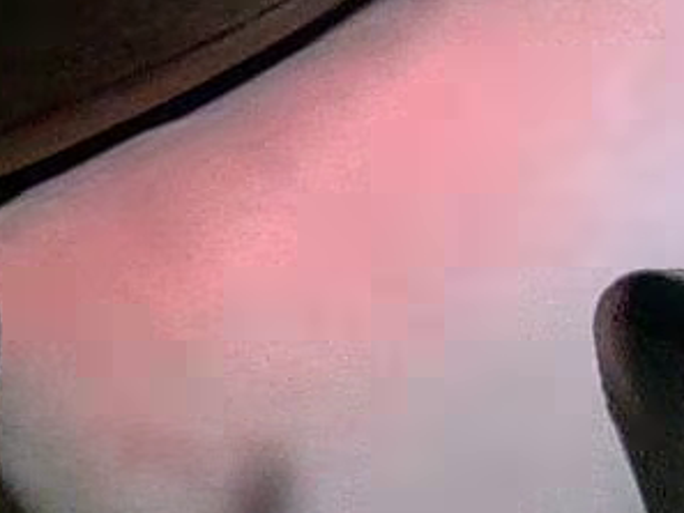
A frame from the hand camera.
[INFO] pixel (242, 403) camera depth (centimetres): 23
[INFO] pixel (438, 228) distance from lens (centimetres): 25
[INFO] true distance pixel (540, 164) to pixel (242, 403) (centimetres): 10
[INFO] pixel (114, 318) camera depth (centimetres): 22
